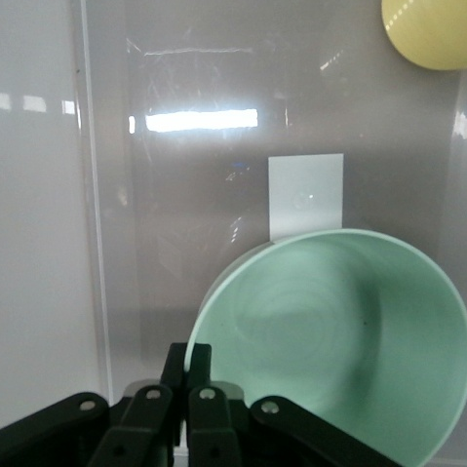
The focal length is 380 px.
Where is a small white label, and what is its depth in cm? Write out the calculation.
Pixel: (304, 181)
Edges: (305, 155), (306, 232)
Apparent size = sqrt((306 - 305)^2 + (232 - 155)^2) = 77 px
Physical size: about 3.7 cm
Distance = focal length * physical size / apparent size = 380 * 3.7 / 77 = 18.3 cm
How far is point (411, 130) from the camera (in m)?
0.17
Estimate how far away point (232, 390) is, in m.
0.13
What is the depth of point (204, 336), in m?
0.18
